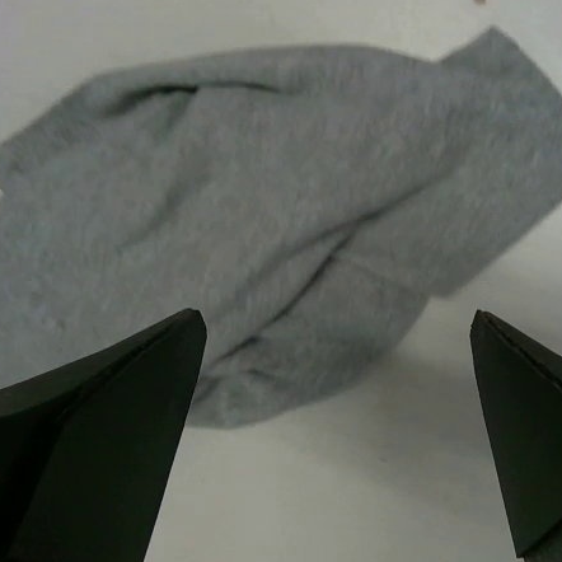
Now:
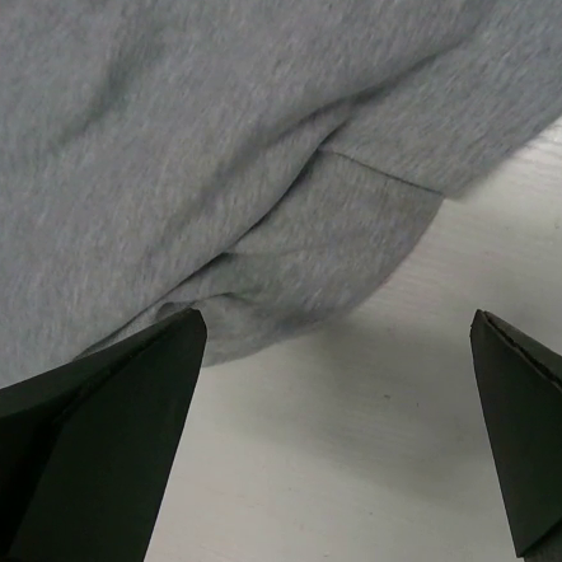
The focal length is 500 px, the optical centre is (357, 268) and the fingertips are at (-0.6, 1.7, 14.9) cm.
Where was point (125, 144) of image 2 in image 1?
[176, 250]
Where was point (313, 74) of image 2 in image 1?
[325, 207]
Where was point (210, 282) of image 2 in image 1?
[238, 360]
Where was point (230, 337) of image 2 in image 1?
[252, 406]
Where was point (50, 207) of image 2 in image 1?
[113, 297]
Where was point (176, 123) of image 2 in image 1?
[217, 238]
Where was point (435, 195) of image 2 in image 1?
[422, 294]
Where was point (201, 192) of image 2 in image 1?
[235, 293]
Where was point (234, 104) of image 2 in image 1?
[263, 227]
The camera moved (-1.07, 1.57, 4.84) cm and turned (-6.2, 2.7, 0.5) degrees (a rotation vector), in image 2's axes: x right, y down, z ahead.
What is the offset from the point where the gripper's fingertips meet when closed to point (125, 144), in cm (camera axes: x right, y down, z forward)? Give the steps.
In image 1: (176, 250)
Lens distortion: small
Corrected for the turn = (176, 250) rotated by (6.2, -2.7, -0.5) degrees = (147, 196)
Disparity in y = 196 − 144 = 52 px
Pixels from centre = 196 − 268 = -72 px
Depth = (focal length × move down − pixels from centre × move ahead) ÷ disparity = (500 × 1.57 − (-72) × 4.84) ÷ 52 = (785 − (-348.48)) ÷ 52 = 1133.48 ÷ 52 = 21.8 cm
Right of the camera = (x − centre x) × depth ÷ focal length = (125 − 357) × 21.8 ÷ 500 = -10.1 cm
Down from the camera = (y − centre y) × depth ÷ focal length = (144 − 268) × 21.8 ÷ 500 = -5.4 cm
Offset = (right, down, depth) − fingertips = (-10.1, -5.4, 21.8) − (-0.6, 1.7, 14.9) = (-9.5, -7.1, 6.9) cm
Would the fingertips close on that exact spot? no
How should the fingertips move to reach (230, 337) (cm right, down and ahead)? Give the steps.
In image 1: (252, 406)
Lens distortion: small, but the point shifts too little to triangulate reliably
Estimated depth ≈ 23.1 cm
Right of the camera = (x − centre x) × depth ÷ focal length = (230 − 357) × 23.1 ÷ 500 = -5.9 cm
Down from the camera = (y − centre y) × depth ÷ focal length = (337 − 268) × 23.1 ÷ 500 = 3.2 cm
Offset = (right, down, depth) − fingertips = (-5.9, 3.2, 23.1) − (-0.6, 1.7, 14.9) = (-5.3, 1.5, 8.2) cm
Would the fingertips close on that exact spot? no
